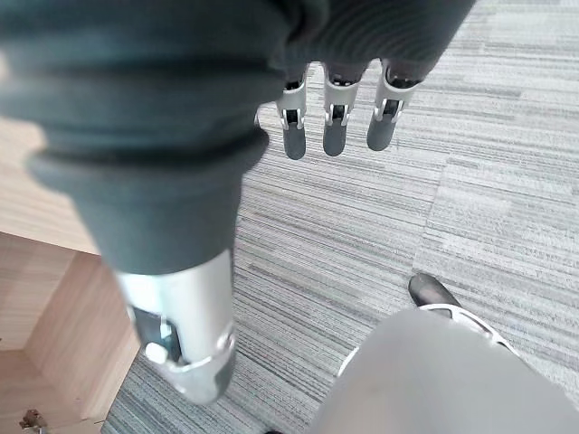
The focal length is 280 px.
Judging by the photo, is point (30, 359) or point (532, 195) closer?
point (532, 195)

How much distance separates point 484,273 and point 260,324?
45.2 centimetres

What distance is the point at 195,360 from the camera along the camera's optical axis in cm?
7.8

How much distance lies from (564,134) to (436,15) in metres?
0.703

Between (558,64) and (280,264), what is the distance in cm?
71.0

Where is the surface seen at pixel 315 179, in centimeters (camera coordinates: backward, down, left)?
(-69.5, -12.5, -9.6)

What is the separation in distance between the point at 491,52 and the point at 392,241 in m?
0.475

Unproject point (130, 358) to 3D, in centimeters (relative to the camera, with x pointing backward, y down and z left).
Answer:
(-67.6, 30.1, 34.2)

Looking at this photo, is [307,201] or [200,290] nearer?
[200,290]

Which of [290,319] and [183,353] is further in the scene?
[290,319]

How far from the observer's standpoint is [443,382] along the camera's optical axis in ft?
0.530

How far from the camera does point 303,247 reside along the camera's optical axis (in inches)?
25.84

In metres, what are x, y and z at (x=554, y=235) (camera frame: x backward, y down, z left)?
(-0.502, 0.008, -0.492)

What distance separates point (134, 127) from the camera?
4.8cm

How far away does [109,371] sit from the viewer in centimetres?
68.2

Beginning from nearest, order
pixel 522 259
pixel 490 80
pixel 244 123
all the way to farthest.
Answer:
pixel 244 123
pixel 522 259
pixel 490 80

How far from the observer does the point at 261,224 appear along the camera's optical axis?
2.340 ft

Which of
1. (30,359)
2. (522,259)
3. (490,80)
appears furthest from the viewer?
(30,359)

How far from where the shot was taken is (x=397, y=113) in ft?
0.493

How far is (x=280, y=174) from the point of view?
28.94 inches

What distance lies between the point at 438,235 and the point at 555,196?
0.207 metres

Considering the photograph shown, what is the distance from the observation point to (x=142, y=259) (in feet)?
0.206

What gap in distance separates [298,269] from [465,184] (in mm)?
382
